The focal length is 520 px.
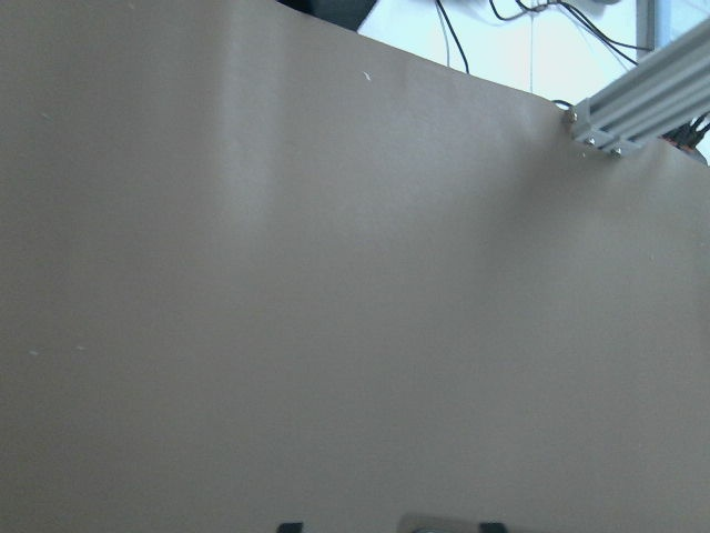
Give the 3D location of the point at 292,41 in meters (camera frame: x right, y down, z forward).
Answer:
(-0.048, -0.173, 0.392)

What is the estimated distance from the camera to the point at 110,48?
1.122ft

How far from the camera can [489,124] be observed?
44.4 cm

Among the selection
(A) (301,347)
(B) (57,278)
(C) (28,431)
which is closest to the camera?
(C) (28,431)

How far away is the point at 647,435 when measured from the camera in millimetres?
436

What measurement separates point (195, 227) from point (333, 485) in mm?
191

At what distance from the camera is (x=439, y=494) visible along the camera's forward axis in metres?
0.36

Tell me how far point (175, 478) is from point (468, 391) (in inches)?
8.22

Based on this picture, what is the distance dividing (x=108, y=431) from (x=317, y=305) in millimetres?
147

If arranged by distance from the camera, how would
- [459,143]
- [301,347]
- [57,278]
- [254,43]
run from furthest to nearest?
[459,143] → [254,43] → [301,347] → [57,278]

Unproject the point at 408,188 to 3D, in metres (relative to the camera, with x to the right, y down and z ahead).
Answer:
(0.041, -0.063, 0.402)

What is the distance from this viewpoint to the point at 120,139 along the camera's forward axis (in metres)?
0.33

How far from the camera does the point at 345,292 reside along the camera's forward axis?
366 millimetres

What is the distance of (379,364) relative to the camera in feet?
1.19

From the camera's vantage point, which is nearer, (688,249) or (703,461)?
(703,461)

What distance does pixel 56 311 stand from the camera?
30.0cm

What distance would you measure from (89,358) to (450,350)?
24.2 cm

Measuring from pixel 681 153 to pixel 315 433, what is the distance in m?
0.47

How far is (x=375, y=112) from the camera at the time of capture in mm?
405

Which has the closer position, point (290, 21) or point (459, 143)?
point (290, 21)

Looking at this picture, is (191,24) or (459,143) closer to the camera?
(191,24)

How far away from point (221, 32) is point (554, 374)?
0.36 m

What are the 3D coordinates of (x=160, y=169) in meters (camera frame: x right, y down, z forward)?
(-0.128, -0.066, 0.338)
